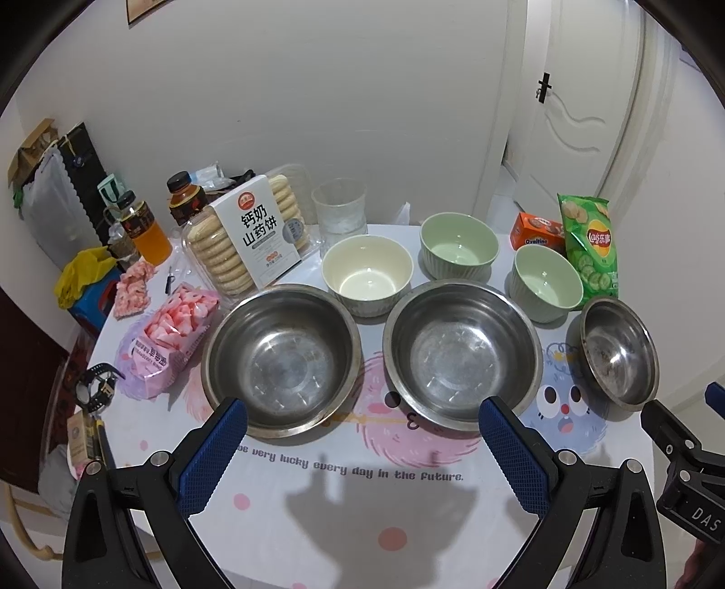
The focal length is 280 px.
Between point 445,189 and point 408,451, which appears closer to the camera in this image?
point 408,451

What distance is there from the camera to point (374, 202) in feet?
3.478

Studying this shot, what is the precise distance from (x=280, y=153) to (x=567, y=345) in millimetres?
1045

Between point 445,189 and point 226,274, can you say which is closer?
point 226,274

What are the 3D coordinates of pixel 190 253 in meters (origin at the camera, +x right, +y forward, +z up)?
(-0.240, 0.325, 0.090)

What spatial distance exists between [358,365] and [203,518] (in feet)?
0.881

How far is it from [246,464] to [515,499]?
30.8 centimetres

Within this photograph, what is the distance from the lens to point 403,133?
0.798m

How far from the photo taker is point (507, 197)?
1794 mm

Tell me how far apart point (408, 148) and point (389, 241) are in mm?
699

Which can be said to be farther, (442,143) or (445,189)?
(445,189)

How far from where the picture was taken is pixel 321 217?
34.8 cm

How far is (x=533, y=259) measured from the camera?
36.9cm

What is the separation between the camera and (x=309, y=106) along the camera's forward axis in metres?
0.718

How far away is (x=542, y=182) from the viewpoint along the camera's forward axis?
1390 millimetres

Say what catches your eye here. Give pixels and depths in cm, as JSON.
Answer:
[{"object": "cream bowl", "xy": [366, 272], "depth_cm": 41.1}, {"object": "plastic cup", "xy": [339, 208], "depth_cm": 32.8}, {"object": "chips bag", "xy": [589, 245], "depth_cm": 31.9}, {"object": "orange box", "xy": [536, 231], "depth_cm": 38.6}, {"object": "biscuit box", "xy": [253, 235], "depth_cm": 34.8}, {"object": "round table", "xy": [343, 524], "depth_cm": 23.2}]

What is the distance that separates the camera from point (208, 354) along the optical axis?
11.31 inches

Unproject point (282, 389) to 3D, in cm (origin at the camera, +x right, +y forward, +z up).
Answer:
(-9.8, 31.8, -8.5)
